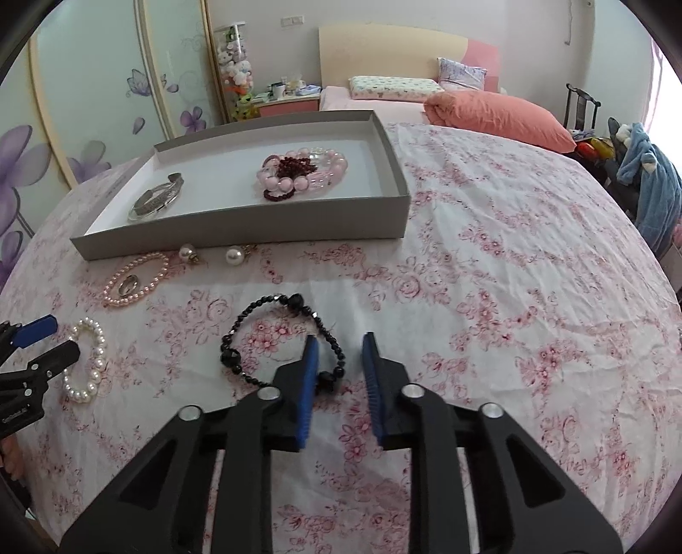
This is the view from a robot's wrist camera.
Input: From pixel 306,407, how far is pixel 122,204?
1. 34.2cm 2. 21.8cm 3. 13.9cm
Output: 1
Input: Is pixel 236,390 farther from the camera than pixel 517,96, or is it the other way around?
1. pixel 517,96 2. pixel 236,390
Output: 1
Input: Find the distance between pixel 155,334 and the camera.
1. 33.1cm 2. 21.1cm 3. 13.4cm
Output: 3
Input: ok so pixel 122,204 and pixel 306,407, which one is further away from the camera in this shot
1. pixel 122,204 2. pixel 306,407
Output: 1
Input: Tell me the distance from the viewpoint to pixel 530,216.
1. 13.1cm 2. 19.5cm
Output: 2
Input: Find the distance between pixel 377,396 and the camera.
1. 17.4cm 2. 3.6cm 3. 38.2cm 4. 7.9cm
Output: 4
